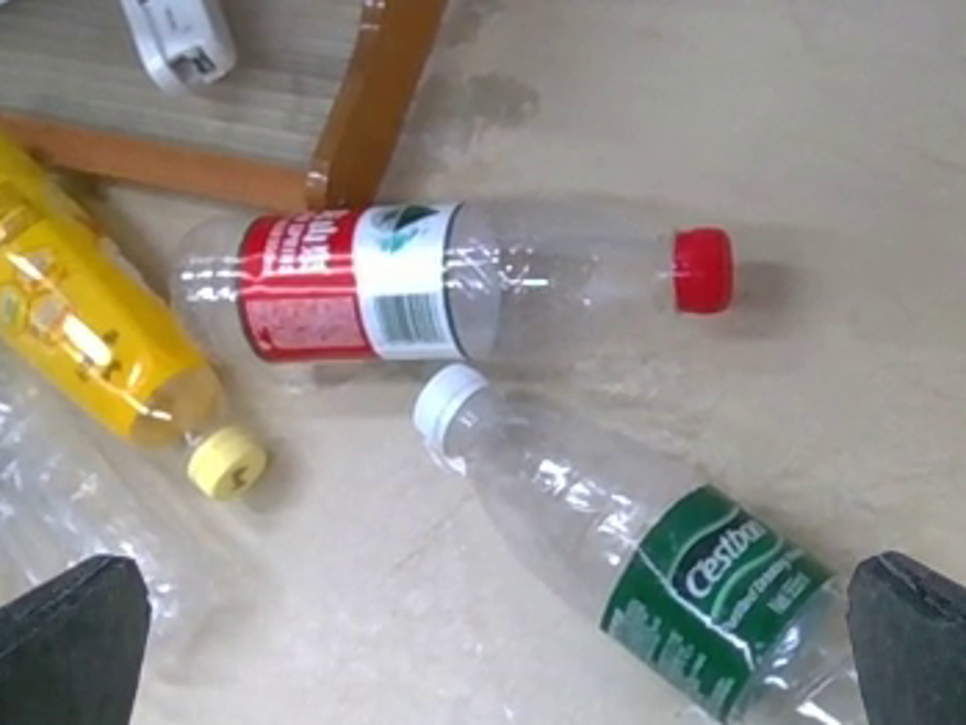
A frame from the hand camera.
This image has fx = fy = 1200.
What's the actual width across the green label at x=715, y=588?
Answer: About 55 mm
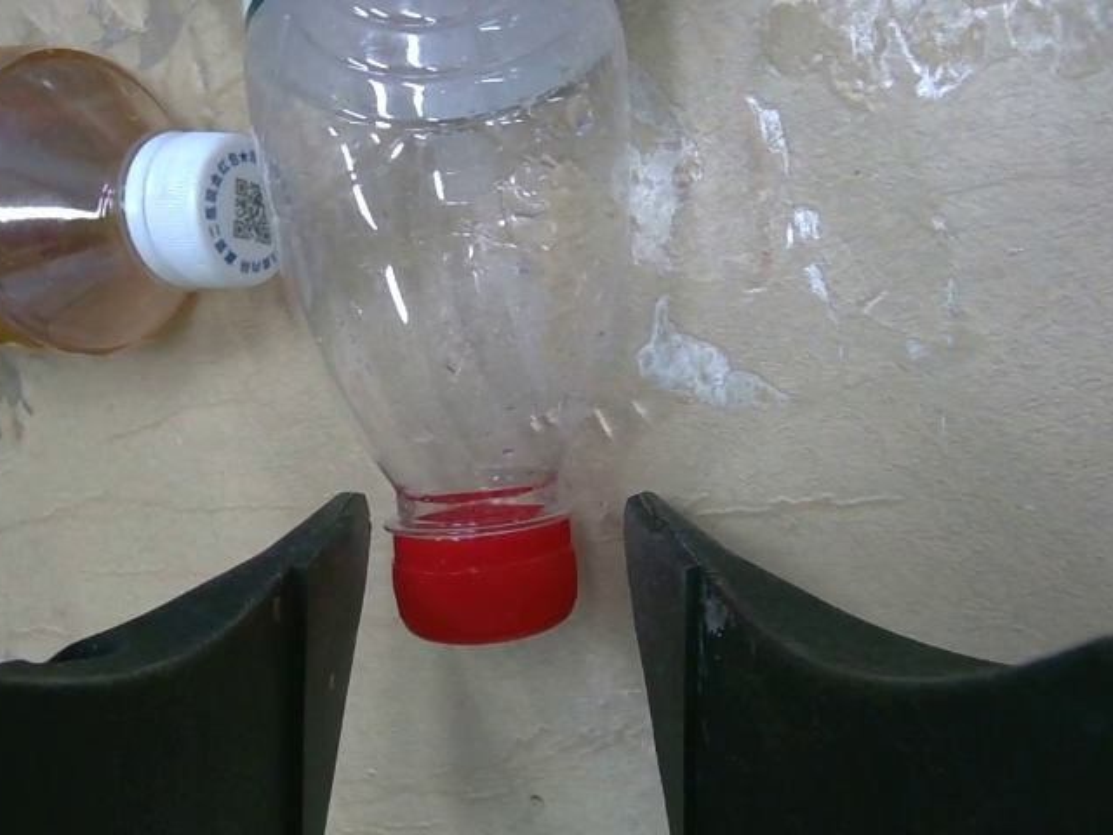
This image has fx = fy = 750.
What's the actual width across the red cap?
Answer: About 18 mm
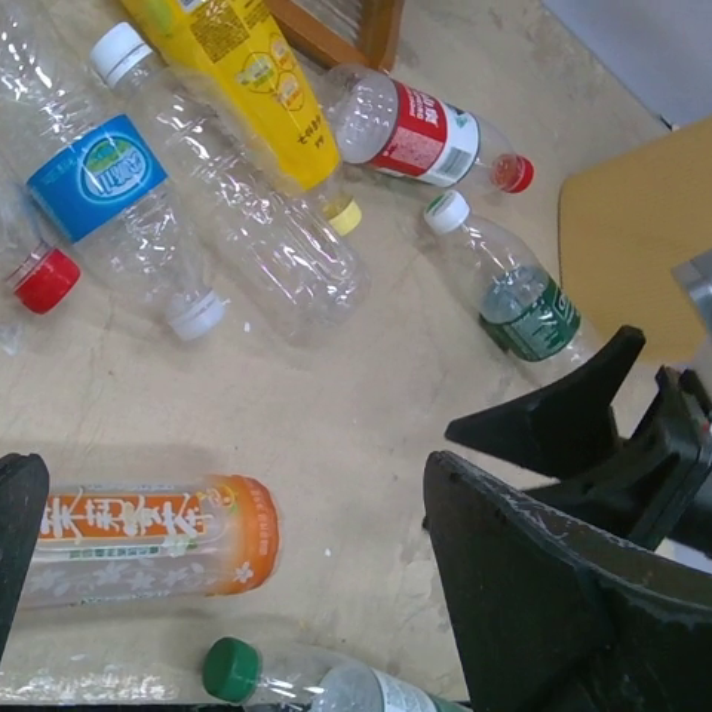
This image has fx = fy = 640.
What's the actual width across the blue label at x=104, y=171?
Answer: About 38 mm
